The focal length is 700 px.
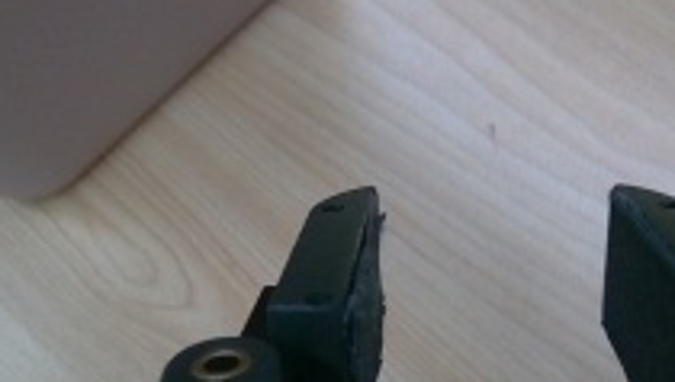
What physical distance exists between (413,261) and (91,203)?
104mm

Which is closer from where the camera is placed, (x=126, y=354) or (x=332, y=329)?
(x=332, y=329)

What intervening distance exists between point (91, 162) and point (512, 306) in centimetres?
13.8

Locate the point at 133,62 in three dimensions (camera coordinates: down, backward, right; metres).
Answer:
(-0.037, -0.213, -0.058)

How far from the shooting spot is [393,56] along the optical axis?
9.39 inches

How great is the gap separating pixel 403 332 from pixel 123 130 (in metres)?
0.11

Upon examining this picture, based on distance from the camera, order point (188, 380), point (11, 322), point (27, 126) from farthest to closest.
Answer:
point (11, 322)
point (27, 126)
point (188, 380)

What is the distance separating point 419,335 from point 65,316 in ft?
0.35

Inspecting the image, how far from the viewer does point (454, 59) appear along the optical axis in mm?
235

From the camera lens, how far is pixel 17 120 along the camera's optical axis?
0.647 ft

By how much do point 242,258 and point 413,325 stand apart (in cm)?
5.7

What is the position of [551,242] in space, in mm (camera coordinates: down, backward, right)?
(16, -210, 67)

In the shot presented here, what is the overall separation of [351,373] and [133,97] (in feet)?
0.55

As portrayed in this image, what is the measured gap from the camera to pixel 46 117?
20.4 centimetres

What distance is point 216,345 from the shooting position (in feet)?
0.25

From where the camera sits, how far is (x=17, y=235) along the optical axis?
9.18 inches

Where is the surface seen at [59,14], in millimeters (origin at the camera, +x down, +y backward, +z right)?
(-43, -181, -67)

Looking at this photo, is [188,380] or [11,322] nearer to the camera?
[188,380]

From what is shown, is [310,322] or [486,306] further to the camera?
[486,306]

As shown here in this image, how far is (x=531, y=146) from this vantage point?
0.22m

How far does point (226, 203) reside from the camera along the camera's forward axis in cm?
22.8

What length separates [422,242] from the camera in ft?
0.71

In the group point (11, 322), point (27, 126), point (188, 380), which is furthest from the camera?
point (11, 322)
